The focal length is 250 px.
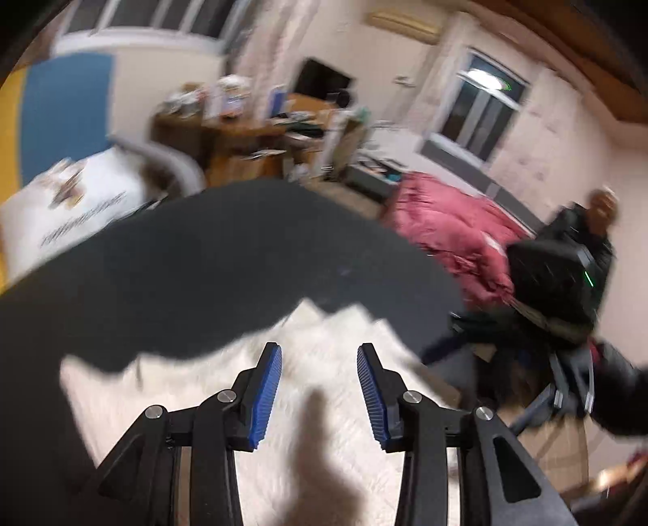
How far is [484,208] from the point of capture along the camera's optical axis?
6.016ft

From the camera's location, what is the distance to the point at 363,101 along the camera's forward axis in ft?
7.21

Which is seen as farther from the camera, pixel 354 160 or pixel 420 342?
pixel 354 160

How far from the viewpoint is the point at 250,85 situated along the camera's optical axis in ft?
3.64

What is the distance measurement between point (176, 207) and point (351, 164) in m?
2.45

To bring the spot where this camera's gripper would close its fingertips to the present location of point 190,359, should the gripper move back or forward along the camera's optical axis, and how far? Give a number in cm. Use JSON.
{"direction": "forward", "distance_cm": 6.0}

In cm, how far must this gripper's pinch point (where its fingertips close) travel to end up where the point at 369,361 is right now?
3.5

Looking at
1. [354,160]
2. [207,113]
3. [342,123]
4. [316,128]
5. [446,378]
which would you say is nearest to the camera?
[446,378]

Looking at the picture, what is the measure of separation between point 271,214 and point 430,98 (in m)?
2.71

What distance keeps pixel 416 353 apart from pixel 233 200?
0.39 m

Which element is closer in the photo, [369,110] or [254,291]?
[254,291]

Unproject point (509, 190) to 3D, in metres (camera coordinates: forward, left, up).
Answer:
(2.017, -2.117, 1.018)

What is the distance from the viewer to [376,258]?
42.5 centimetres

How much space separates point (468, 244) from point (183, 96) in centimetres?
141.0

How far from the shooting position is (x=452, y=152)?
2151mm

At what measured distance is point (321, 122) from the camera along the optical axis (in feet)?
5.64

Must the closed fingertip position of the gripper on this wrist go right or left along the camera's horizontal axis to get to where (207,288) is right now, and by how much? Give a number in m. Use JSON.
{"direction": "left", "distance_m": 0.121}

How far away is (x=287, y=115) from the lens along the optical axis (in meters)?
1.43

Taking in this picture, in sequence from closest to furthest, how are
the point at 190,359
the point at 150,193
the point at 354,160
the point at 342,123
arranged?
the point at 190,359 < the point at 150,193 < the point at 342,123 < the point at 354,160

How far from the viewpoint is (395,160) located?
2.35 meters

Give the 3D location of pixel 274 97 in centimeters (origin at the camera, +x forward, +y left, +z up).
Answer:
(139.6, 31.0, 132.0)

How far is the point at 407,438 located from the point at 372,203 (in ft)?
8.23

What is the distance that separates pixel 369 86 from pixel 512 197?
6.557 feet

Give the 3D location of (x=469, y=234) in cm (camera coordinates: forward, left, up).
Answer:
(79.8, -56.6, 18.0)

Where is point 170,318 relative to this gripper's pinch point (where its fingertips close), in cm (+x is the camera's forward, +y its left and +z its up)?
(7.9, 14.2, 0.0)

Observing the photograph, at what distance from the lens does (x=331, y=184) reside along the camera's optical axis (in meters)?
2.39

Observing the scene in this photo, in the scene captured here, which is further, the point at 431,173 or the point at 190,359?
the point at 431,173
